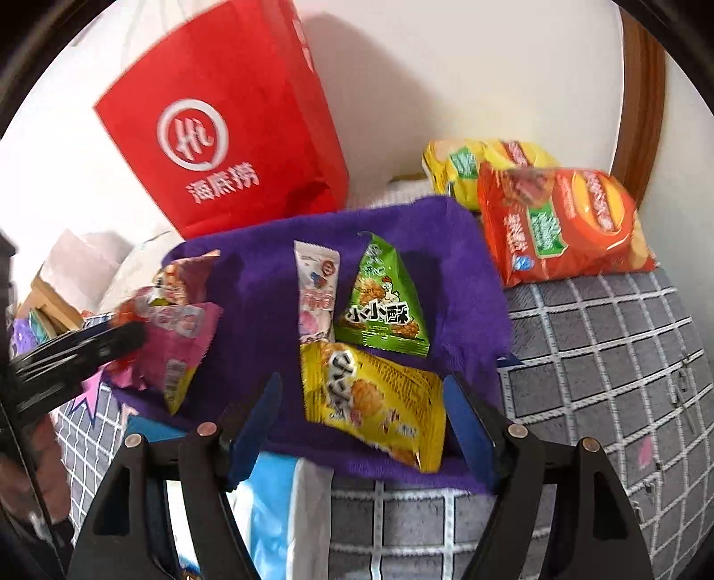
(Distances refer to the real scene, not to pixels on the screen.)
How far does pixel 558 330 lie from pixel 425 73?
313mm

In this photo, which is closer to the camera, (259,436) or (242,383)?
(259,436)

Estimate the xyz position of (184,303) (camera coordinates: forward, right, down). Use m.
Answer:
(0.208, -0.159, 0.000)

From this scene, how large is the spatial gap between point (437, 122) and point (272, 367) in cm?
34.2

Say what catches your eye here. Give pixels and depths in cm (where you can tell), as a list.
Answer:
- yellow packet (370,396): 12.9 cm
- grey checked cloth (602,357)
- green packet (383,312): 18.0 cm

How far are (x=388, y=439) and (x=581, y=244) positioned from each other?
208 mm

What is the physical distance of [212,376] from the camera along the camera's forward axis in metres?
0.21

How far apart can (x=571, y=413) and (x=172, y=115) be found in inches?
16.09

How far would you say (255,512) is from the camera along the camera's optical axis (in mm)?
93

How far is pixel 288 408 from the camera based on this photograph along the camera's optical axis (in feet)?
0.60

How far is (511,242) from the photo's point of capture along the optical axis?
18.3 centimetres

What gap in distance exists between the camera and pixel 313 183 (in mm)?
250

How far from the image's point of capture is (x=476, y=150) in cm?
24.0

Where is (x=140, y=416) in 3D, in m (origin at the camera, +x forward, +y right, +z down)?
(0.136, -0.160, 0.081)

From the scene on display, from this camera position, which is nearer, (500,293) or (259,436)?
(259,436)

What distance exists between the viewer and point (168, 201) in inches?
10.17

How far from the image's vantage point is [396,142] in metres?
0.32

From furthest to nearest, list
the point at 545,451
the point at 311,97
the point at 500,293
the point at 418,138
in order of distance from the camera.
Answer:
the point at 418,138
the point at 311,97
the point at 500,293
the point at 545,451
